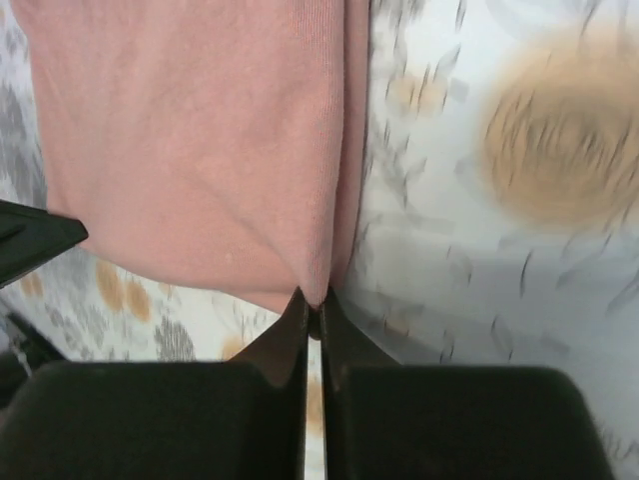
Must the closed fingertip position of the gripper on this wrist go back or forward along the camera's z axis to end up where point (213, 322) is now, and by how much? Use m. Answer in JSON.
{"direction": "forward", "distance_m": 0.058}

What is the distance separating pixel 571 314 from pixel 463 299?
2.8 cm

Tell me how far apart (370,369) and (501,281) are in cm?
9.0

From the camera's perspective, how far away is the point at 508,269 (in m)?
0.109

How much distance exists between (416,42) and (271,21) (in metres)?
0.050

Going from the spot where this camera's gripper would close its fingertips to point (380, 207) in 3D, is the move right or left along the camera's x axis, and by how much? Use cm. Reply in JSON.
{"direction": "right", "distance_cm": 2.2}

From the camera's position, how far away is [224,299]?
7.71 inches

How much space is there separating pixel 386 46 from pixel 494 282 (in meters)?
0.076

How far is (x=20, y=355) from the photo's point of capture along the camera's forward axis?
42.4 cm

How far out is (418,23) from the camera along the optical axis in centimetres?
10.9

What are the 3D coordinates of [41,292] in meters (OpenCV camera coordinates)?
(-0.279, 0.048, 0.389)

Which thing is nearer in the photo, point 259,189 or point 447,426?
point 447,426

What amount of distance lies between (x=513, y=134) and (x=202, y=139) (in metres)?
0.118

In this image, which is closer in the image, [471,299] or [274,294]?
[471,299]

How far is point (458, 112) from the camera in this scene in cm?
10.8

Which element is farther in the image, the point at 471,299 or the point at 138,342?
the point at 138,342

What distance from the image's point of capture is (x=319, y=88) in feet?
0.394

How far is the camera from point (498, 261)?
0.361 feet

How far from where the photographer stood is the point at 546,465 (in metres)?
0.029

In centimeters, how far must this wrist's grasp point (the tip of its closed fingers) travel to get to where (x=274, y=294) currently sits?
2.1

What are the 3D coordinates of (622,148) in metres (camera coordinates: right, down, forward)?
(0.068, -0.022, 0.088)

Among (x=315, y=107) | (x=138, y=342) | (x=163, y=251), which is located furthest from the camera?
(x=138, y=342)

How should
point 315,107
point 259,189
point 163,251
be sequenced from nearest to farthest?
point 315,107
point 259,189
point 163,251

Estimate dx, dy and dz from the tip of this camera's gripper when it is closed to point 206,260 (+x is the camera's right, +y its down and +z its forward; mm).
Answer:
(-50, -12, 29)

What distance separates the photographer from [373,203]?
0.131 metres

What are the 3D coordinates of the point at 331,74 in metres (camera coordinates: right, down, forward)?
(0.004, -0.051, 0.117)

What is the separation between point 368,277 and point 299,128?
5.6 centimetres
